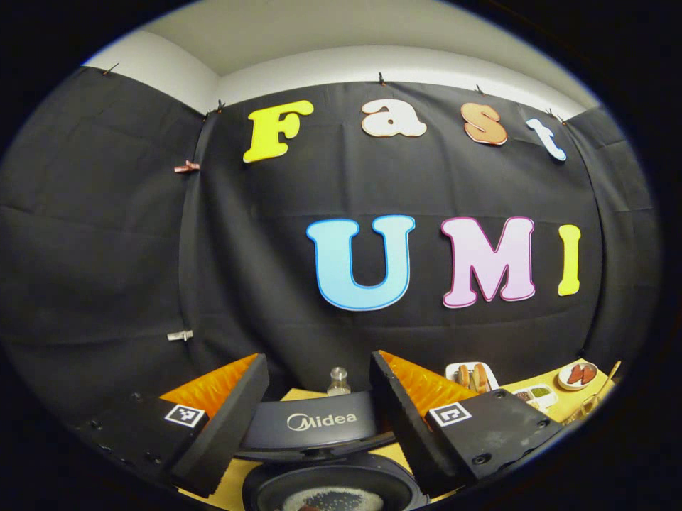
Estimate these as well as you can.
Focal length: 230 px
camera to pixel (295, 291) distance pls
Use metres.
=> 0.671 metres
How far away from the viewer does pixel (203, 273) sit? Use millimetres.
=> 703 millimetres
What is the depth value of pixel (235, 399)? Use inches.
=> 3.1 inches
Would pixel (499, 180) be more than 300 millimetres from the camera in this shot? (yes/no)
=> yes
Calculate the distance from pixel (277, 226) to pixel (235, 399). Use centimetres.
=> 67.2 centimetres
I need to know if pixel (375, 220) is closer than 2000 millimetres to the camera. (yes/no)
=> yes
